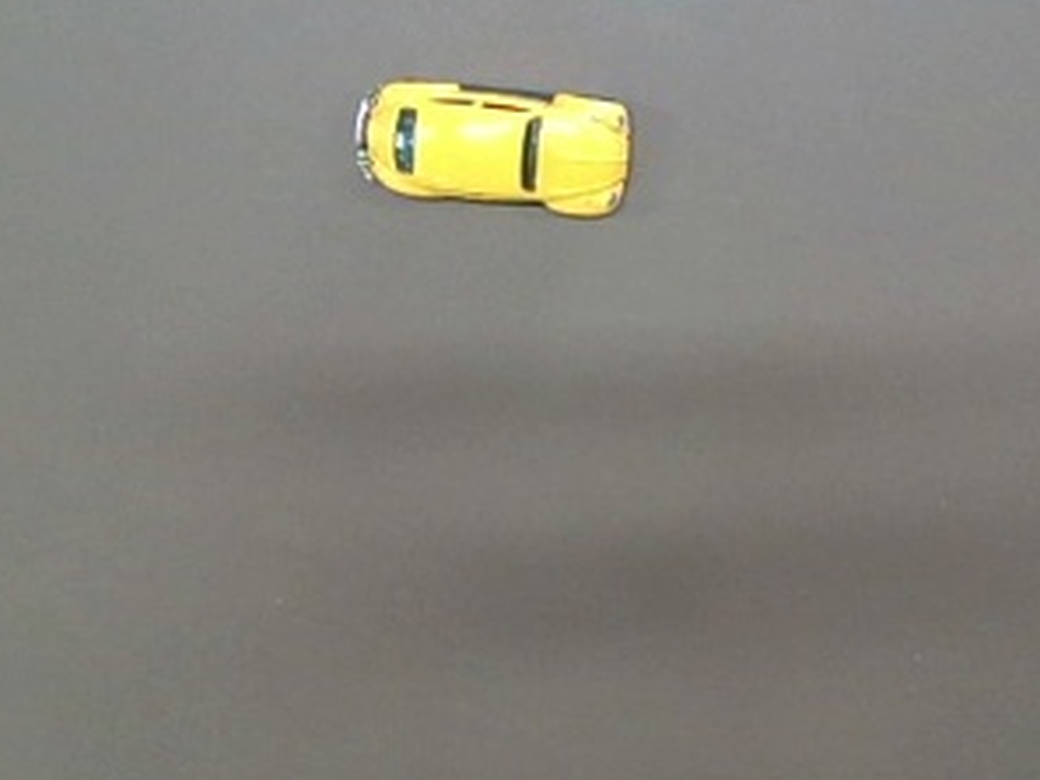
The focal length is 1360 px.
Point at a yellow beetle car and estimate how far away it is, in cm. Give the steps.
Position in the image: (463, 141)
Edges: (354, 133), (630, 161)
Apparent span = sqrt((630 - 354)^2 + (161 - 133)^2) = 277 px
True span: about 11.0 cm
Depth = focal length * true span / apparent span = 1360 * 11.0 / 277 = 54.0 cm
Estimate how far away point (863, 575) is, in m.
0.604
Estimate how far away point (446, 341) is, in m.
0.583
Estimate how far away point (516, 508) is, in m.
0.601
